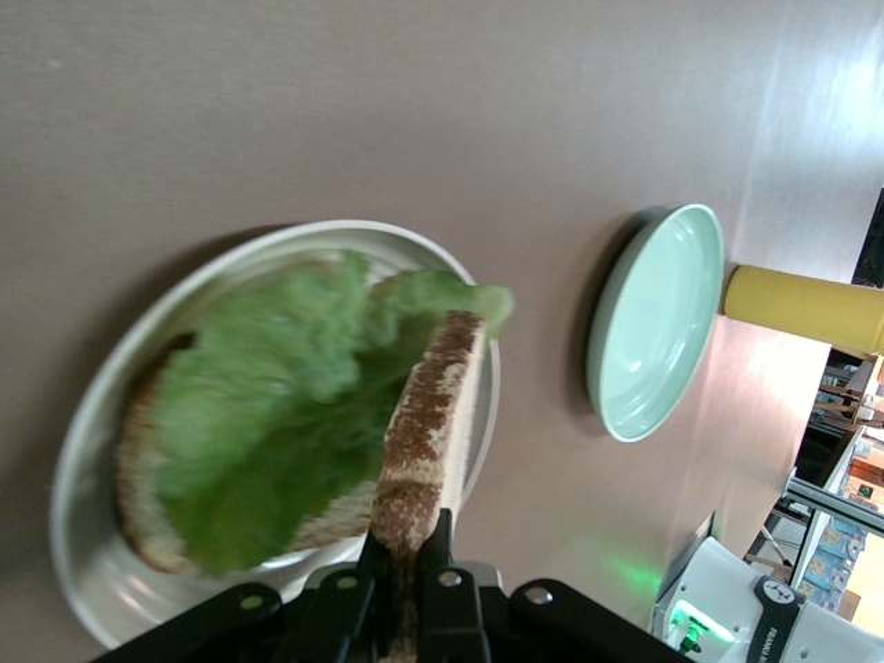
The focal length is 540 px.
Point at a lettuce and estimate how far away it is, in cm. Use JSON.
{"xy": [276, 401], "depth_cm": 19.6}
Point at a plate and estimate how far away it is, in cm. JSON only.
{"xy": [83, 456], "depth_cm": 16.3}
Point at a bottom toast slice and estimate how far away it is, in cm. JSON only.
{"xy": [140, 484], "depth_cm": 18.0}
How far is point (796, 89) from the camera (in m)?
0.561
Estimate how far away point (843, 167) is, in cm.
80.2
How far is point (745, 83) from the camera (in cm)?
46.6
